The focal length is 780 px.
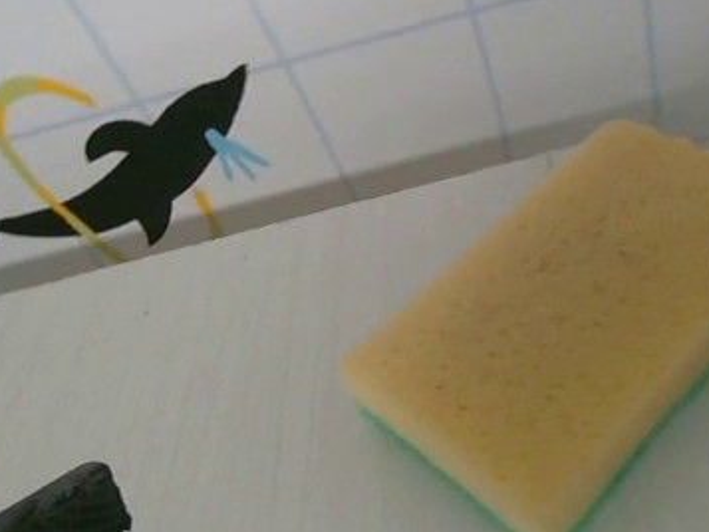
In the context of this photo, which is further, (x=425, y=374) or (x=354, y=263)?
(x=354, y=263)

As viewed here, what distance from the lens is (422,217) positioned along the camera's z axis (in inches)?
10.27

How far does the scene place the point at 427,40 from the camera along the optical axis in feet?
1.045

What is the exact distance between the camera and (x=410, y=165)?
36.3cm

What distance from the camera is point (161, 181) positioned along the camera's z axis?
0.378m

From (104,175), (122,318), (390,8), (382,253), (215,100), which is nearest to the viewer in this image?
(382,253)

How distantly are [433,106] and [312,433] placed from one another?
0.585ft

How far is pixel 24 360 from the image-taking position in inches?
11.03

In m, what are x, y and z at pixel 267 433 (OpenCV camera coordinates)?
(-0.023, 0.045, 0.219)

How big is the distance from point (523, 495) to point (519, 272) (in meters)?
0.061

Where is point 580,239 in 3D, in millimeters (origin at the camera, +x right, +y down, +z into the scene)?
(59, -7, 197)

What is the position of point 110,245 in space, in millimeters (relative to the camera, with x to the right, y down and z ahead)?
(-120, -11, 406)

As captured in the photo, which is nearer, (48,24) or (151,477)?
(151,477)

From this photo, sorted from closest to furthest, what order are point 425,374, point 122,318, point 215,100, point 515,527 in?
point 515,527, point 425,374, point 122,318, point 215,100

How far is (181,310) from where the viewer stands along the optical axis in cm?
27.0

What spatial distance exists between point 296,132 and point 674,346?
226 mm

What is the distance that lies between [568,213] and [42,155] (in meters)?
0.261

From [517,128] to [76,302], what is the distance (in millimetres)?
195

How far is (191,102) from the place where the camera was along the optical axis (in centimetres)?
34.7

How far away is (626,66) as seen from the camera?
320 millimetres

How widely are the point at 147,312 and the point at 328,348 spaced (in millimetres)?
76

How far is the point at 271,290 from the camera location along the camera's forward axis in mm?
261

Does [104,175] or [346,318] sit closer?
[346,318]
